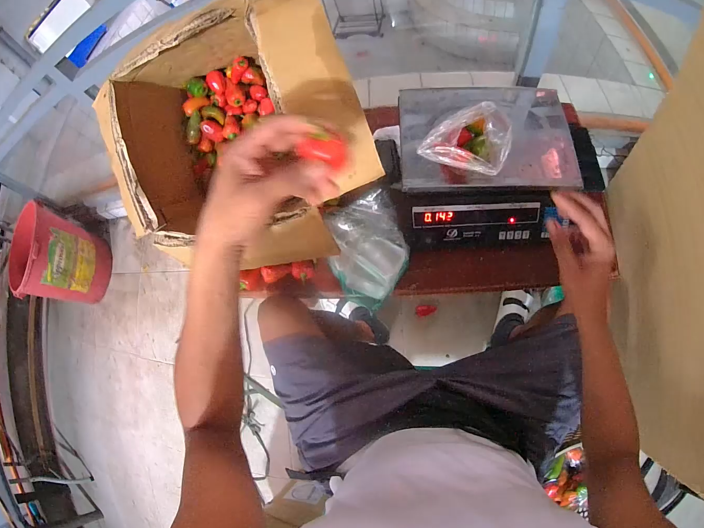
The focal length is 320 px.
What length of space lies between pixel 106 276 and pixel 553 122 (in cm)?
203.6

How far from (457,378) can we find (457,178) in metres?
0.34

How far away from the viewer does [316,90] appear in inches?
13.58

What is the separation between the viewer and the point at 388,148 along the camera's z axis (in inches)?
25.80

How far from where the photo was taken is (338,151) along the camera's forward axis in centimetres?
26.4

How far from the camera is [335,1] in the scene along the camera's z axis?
3017mm

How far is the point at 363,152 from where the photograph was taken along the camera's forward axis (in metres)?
0.39

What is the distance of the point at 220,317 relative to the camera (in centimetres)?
29.6

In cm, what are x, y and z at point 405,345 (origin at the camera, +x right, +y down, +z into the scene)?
(16.9, 26.3, 100.0)

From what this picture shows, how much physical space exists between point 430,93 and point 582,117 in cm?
87.2

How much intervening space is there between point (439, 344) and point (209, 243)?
0.87 metres

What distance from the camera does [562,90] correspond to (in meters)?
0.98

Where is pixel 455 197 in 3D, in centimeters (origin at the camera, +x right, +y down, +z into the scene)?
(18.2, -11.5, 53.7)

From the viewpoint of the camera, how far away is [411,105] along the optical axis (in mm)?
559

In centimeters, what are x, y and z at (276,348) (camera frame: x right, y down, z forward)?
(-13.3, 15.0, 54.7)

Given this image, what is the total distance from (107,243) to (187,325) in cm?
169.7

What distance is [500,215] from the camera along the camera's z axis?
53.5 centimetres
